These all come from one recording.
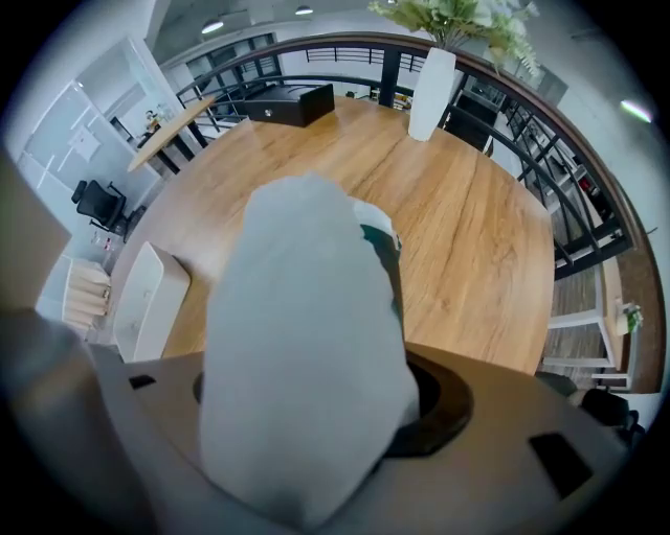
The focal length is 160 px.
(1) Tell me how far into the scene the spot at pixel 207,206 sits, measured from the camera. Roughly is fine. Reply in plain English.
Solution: Around 11 inches.
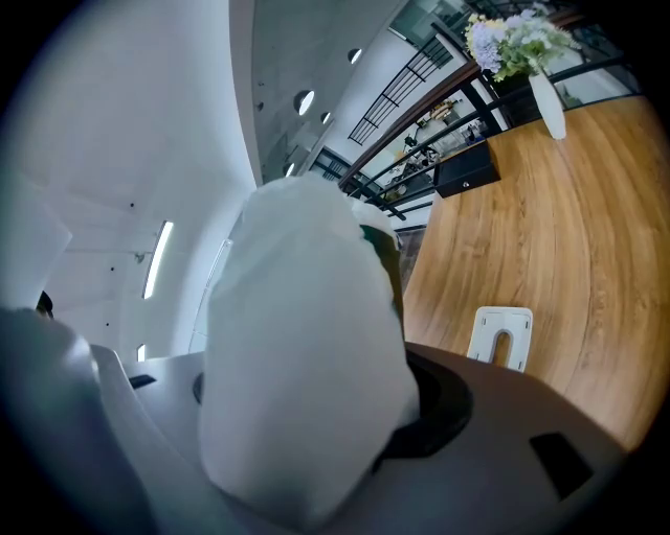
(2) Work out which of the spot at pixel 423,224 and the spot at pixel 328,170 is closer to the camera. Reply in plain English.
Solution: Closer: the spot at pixel 423,224
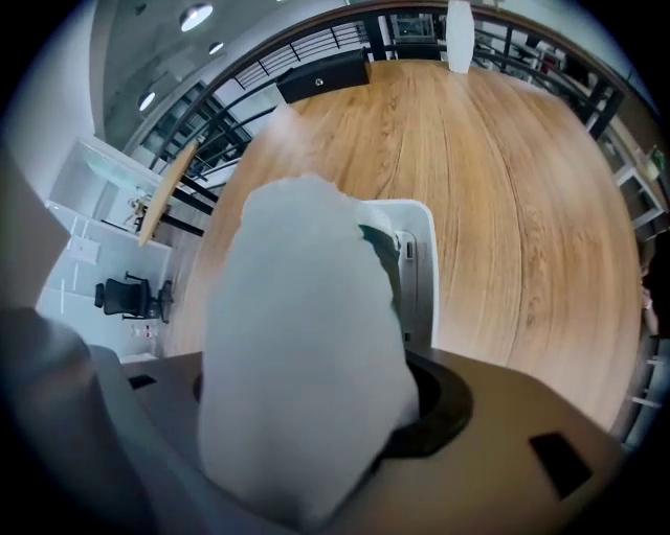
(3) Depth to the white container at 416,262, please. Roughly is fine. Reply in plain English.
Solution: Close to 5 inches.
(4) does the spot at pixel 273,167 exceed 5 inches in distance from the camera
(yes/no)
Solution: Yes.
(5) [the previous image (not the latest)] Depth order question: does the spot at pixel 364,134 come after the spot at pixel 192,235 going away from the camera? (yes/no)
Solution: Yes.
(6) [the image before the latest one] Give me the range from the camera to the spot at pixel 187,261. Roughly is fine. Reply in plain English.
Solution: Roughly 110 inches from the viewpoint.
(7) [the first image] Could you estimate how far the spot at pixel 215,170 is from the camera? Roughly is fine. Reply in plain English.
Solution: About 12 inches from the camera.
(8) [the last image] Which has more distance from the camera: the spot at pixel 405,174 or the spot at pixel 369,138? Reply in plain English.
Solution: The spot at pixel 369,138 is more distant.
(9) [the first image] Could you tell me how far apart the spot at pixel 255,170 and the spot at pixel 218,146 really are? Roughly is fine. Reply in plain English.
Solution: I'd say 10 inches.
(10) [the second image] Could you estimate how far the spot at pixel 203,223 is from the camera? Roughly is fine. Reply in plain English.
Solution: Roughly 111 inches from the viewpoint.
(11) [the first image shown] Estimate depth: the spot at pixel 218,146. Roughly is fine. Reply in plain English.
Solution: 14 inches or so.
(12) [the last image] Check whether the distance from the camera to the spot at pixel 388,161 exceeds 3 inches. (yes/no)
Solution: Yes.
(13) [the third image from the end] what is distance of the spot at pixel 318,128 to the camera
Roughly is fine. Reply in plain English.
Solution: About 13 inches from the camera.
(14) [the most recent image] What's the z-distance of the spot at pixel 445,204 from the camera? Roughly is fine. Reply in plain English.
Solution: Maybe 6 inches.
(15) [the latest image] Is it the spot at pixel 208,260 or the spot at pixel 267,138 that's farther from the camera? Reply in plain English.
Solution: The spot at pixel 267,138 is more distant.
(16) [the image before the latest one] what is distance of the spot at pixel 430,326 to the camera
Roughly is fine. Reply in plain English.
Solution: Estimated at 17 inches.
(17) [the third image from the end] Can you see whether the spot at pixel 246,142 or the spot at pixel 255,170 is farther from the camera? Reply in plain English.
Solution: The spot at pixel 246,142.
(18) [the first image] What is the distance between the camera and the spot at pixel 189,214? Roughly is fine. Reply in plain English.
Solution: 11 inches.
